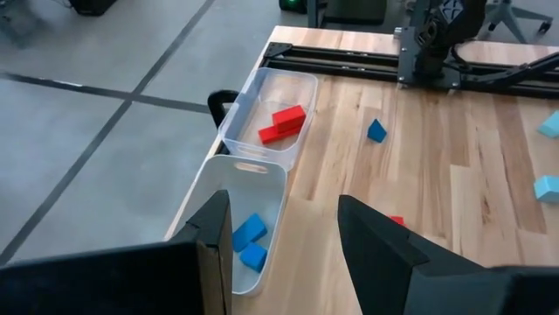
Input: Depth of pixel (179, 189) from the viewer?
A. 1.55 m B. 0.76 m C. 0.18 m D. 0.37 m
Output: A.
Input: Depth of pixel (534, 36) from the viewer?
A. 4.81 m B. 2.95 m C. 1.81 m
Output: C.
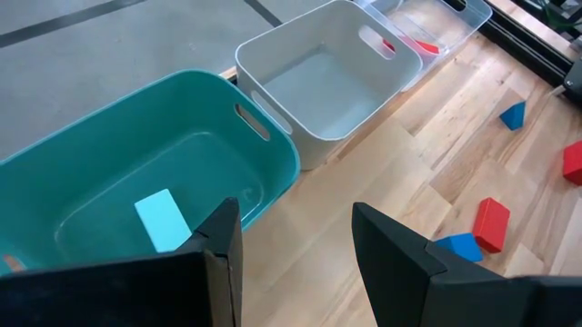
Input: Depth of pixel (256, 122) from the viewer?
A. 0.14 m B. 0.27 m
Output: B.
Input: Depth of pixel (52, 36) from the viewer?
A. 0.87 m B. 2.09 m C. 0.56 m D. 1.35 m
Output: D.
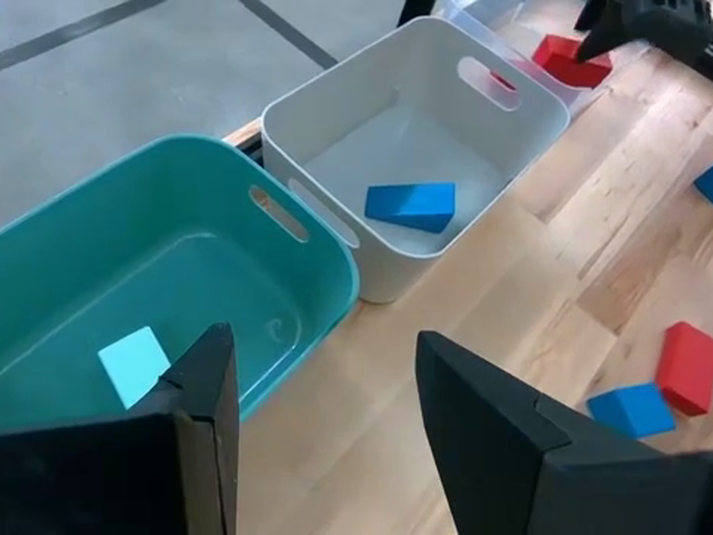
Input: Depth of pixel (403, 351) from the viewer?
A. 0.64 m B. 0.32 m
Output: B.
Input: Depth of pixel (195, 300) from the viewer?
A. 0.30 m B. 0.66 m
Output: A.
